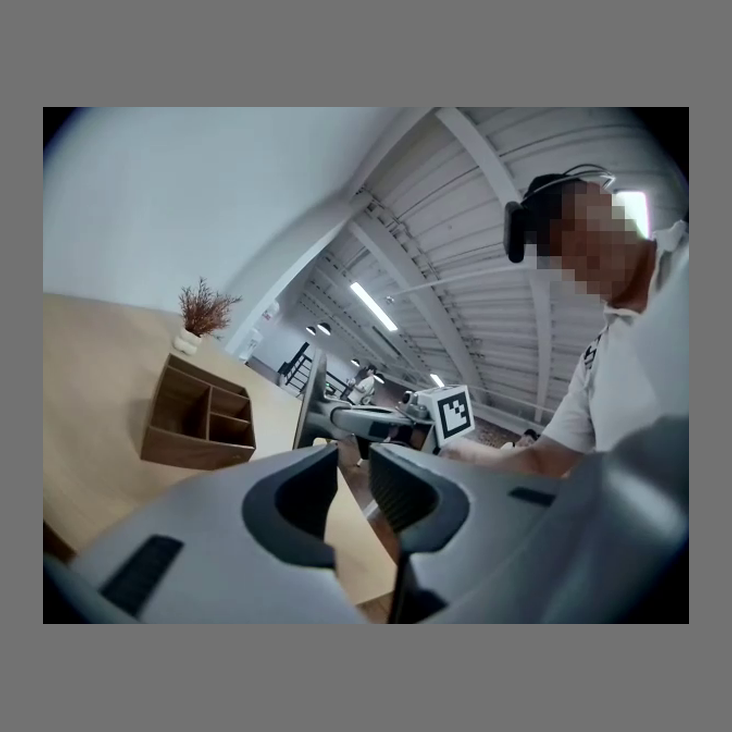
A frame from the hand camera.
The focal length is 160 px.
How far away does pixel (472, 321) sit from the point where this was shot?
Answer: It's 2.34 m away.
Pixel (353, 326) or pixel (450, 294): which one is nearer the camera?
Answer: pixel (450, 294)
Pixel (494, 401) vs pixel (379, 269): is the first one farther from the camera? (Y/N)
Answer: Y
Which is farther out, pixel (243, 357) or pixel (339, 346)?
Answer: Pixel (339, 346) is further away.
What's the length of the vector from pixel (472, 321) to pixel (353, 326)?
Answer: My estimate is 2.90 m.
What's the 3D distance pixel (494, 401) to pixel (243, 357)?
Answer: About 5.48 m, straight-line.
